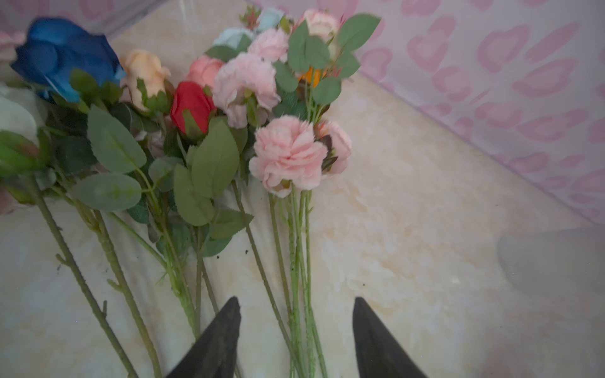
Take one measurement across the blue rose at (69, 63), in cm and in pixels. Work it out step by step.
True span ≈ 5.3 cm
Edge pixels: (57, 93), (84, 30)
Span in the image = √((84 - 57)² + (93 - 30)²) = 69 px
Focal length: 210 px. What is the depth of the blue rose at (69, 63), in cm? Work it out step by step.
Distance from the camera = focal length · true span / span in the image = 210 · 5.3 / 69 = 16.1 cm
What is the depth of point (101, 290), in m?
0.190
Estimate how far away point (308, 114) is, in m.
0.267
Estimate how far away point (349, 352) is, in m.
0.231
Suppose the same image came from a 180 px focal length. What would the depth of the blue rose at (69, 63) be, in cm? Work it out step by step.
Distance from the camera = focal length · true span / span in the image = 180 · 5.3 / 69 = 13.8 cm
